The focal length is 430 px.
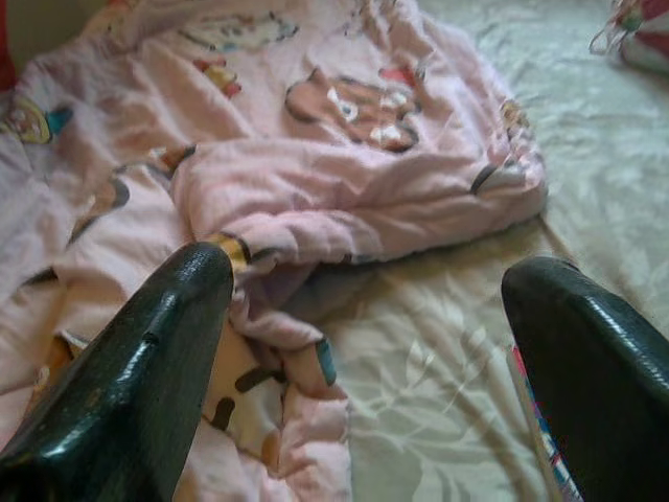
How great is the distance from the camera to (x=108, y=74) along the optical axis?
1.963ft

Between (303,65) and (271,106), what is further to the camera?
(303,65)

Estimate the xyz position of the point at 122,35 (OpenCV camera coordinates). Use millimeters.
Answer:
(-349, -356, 690)

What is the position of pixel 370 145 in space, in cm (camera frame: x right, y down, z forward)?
(4.3, -12.8, 51.2)

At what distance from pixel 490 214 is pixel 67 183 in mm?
433

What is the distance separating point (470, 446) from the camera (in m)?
0.283

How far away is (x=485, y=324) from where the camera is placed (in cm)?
35.3

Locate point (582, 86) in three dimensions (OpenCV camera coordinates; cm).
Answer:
(42.4, -28.2, 71.2)

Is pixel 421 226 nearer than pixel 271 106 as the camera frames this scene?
Yes

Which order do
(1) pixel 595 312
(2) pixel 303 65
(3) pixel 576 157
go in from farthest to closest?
(2) pixel 303 65
(3) pixel 576 157
(1) pixel 595 312

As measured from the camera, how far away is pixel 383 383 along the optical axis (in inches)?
12.29

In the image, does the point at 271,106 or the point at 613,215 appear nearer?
the point at 613,215

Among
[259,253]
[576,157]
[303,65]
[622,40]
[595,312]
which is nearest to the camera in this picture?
[595,312]

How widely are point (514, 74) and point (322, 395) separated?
68.5cm

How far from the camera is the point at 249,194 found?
0.312 metres

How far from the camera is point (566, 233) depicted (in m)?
0.440

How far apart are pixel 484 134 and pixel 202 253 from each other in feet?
1.671

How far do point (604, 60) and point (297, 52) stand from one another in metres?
0.583

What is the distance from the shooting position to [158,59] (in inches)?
25.08

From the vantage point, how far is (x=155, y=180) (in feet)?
1.169

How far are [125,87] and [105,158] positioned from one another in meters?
0.175

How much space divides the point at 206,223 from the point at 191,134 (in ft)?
0.809

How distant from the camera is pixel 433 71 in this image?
633mm
